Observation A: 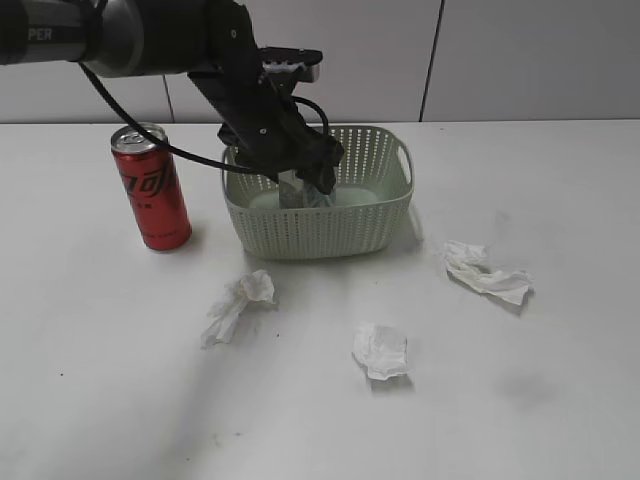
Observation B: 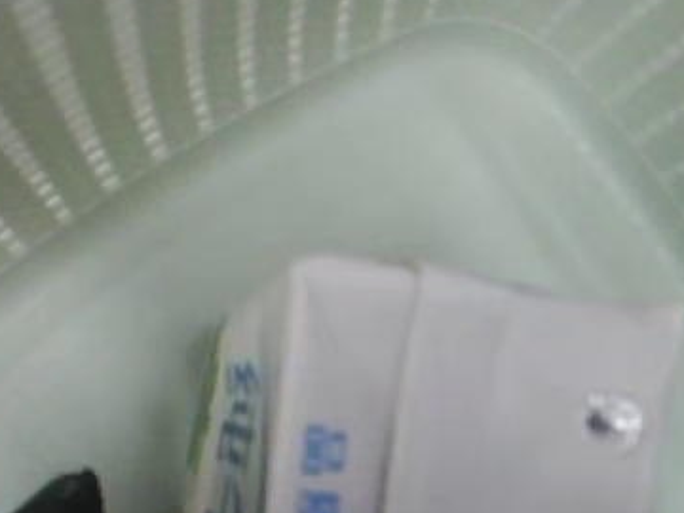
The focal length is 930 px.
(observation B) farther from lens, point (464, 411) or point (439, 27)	point (439, 27)
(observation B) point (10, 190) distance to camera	155 millimeters
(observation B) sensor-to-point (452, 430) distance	80 millimeters
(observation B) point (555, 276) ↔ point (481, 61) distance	49 millimeters
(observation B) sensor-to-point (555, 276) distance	200 millimeters
